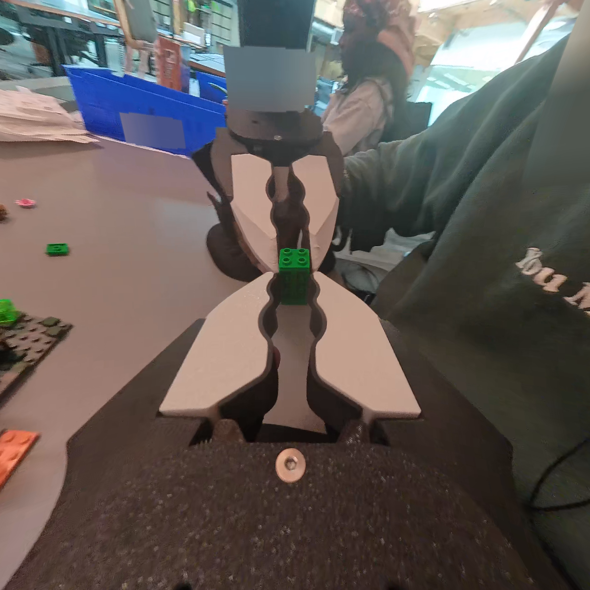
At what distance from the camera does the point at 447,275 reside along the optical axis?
9.39 inches

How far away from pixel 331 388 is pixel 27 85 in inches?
43.19

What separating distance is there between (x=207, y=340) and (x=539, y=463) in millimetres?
203

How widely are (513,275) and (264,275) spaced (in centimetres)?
19.1

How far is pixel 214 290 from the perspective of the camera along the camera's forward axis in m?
0.281

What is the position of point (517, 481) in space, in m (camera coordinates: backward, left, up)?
(-0.149, -0.134, -0.113)

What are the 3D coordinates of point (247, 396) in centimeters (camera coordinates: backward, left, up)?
(-6.7, 1.3, -2.7)

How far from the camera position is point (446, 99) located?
4.508m

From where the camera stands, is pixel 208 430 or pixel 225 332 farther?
pixel 225 332

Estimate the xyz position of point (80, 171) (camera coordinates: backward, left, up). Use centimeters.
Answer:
(-39.0, 33.7, 19.6)

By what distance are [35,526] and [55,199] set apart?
0.358m

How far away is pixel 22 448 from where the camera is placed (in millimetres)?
142

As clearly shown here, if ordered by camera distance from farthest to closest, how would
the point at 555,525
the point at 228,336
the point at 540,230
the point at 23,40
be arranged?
the point at 23,40
the point at 540,230
the point at 555,525
the point at 228,336

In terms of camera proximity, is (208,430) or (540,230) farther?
(540,230)

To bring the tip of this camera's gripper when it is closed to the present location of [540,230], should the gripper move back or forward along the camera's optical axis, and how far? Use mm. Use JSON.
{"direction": "forward", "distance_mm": 38}

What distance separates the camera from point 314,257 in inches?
5.68

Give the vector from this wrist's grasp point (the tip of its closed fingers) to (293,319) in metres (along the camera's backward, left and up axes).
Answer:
(-0.140, 0.000, -0.037)

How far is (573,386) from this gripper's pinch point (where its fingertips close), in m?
0.178

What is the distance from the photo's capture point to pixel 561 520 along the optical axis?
133 mm

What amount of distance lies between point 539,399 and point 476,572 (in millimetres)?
176

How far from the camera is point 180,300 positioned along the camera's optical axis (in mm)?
258

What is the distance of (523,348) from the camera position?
171 millimetres

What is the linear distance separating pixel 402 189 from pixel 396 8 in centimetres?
88.4

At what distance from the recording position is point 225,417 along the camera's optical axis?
6.4 cm

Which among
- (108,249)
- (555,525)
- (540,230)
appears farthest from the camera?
(108,249)

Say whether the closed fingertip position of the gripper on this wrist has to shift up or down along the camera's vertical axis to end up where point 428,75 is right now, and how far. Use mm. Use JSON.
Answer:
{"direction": "up", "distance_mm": 4325}
